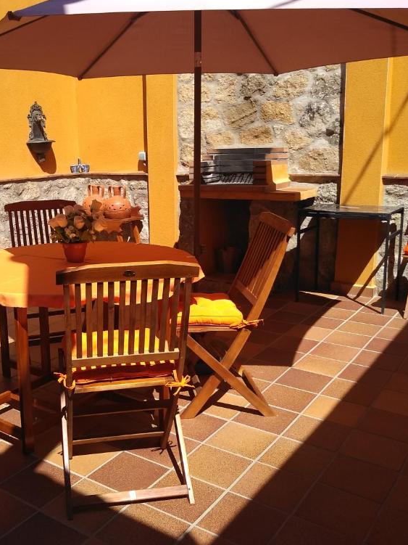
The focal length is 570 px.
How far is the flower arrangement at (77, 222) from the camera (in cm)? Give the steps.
Edge pixels: (48, 224), (105, 225)
Physical size ≈ 27.4 cm
Size in pixels = sqrt((105 - 48)^2 + (225 - 224)^2) = 57 px
Depth = focal length * physical size / size in pixels = 570 * 27.4 / 57 = 274.0 cm
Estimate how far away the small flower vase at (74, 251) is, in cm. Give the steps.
Edge pixels: (61, 243), (88, 243)
Physical size ≈ 13.4 cm
Size in pixels = 88 - 61 = 27 px
Depth = focal length * physical size / size in pixels = 570 * 13.4 / 27 = 282.9 cm
